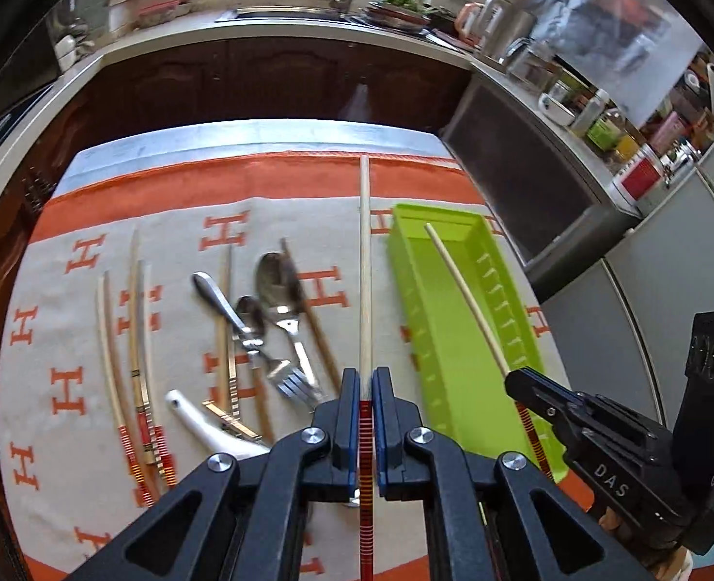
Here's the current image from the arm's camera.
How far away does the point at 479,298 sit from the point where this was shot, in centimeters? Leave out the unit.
31.1

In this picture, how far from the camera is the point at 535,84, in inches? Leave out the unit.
26.3

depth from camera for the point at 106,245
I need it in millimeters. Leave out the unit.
234

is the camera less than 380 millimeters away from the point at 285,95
No

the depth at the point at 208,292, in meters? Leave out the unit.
0.237

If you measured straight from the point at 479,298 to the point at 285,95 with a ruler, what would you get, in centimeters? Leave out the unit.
75.9

